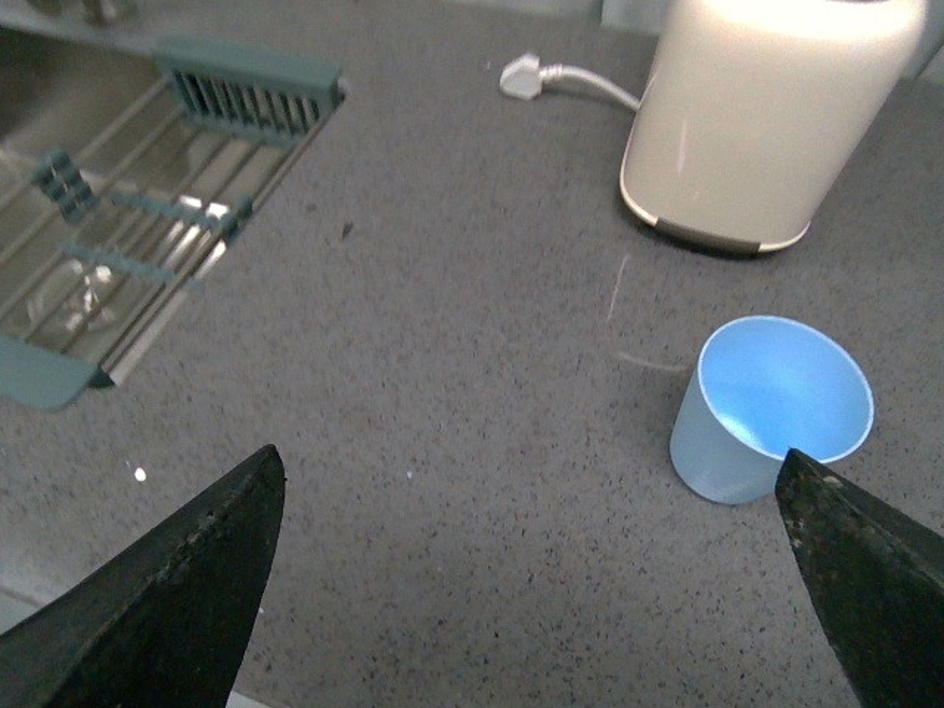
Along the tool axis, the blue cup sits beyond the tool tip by 19 centimeters.
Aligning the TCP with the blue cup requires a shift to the right.
